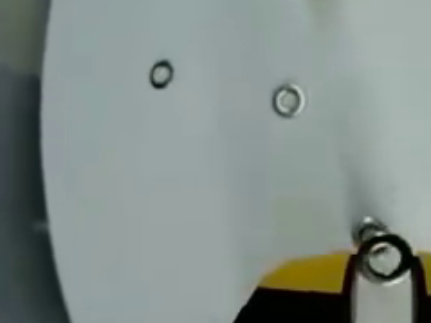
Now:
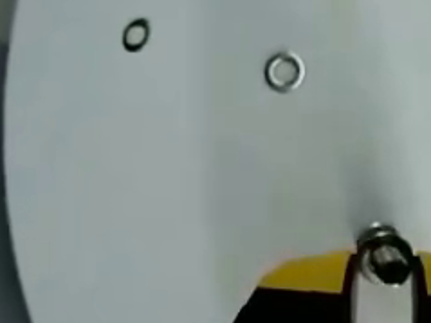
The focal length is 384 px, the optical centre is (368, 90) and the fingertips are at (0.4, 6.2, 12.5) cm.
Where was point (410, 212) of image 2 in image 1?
[404, 216]
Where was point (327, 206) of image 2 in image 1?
[327, 213]
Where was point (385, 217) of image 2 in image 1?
[383, 220]
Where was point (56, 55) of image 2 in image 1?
[88, 92]
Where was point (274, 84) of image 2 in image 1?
[281, 111]
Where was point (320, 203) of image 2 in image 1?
[320, 211]
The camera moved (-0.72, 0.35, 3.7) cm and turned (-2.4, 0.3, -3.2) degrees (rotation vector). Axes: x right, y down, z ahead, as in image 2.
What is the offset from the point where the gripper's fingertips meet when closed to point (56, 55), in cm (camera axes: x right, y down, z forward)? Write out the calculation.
Same point in image 1: (88, 92)
Lens distortion: too large to triangulate
Depth by eye ~ 17.0 cm
Right of the camera ~ -18.3 cm
Down from the camera ~ -2.1 cm
Offset = (right, down, depth) - fingertips = (-18.3, -2.1, 17.0) - (0.4, 6.2, 12.5) = (-18.7, -8.3, 4.5) cm
Between the fingers? no
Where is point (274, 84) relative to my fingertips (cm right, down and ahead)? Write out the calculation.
Same point in image 1: (281, 111)
Lens distortion: small
Corrected for the turn = (281, 111) rotated by (2.4, -0.3, 3.2) degrees = (278, 90)
Shift in y = 90 - 84 = 6 px, too small to triangulate
Depth by eye ~ 17.3 cm
Right of the camera = (x - centre x) * depth / focal length = (274 - 368) * 17.3 / 384 = -4.2 cm
Down from the camera = (y - centre y) * depth / focal length = (84 - 90) * 17.3 / 384 = -0.3 cm
Offset = (right, down, depth) - fingertips = (-4.2, -0.3, 17.3) - (0.4, 6.2, 12.5) = (-4.6, -6.5, 4.8) cm
Between the fingers? no
